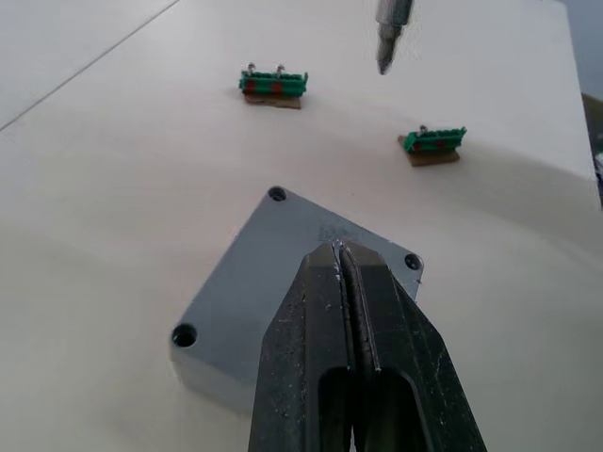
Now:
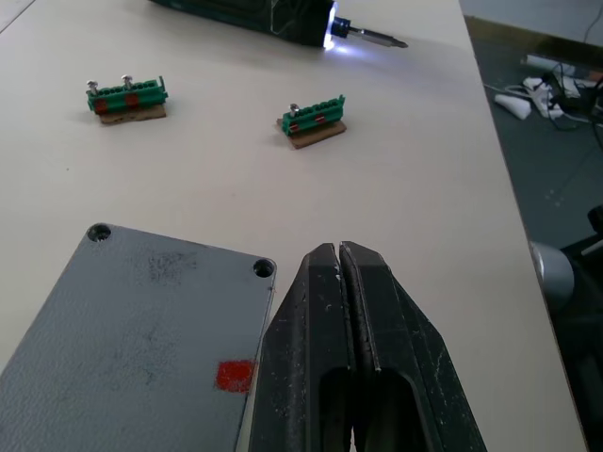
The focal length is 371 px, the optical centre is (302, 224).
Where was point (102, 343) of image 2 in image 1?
[279, 288]
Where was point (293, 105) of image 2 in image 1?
[422, 127]
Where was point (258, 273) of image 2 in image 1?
[408, 265]
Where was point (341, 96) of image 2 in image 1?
[463, 128]
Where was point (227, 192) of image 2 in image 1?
[348, 190]
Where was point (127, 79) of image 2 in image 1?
[279, 68]
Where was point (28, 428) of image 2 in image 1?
[221, 341]
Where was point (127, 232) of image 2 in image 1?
[300, 200]
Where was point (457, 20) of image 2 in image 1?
[572, 82]
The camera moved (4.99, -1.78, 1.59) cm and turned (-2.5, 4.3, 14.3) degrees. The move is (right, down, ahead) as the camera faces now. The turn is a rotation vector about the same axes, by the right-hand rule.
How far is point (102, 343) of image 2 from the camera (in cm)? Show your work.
In image 1: (279, 288)
Lens distortion: small
Corrected for the turn = (279, 288) rotated by (2.5, -4.3, -14.3) degrees = (266, 279)
Shift in x = 266 - 102 = 164 px
Pixels from centre = 266 - 302 = -36 px
Depth = (focal length * move right - pixels from centre * move ahead) / shift = (371 * 4.99 - (-36) * 1.59) / 164 = (1851.29 - (-57.24)) / 164 = 1908.53 / 164 = 11.6 cm
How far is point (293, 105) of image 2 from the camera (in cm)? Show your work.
In image 1: (422, 127)
Lens distortion: small
Corrected for the turn = (422, 127) rotated by (2.5, -4.3, -14.3) degrees = (364, 88)
Shift in x = 364 - 293 = 71 px
Pixels from centre = 364 - 302 = 62 px
Depth = (focal length * move right - pixels from centre * move ahead) / shift = (371 * 4.99 - 62 * 1.59) / 71 = (1851.29 - 98.58) / 71 = 1752.71 / 71 = 24.7 cm
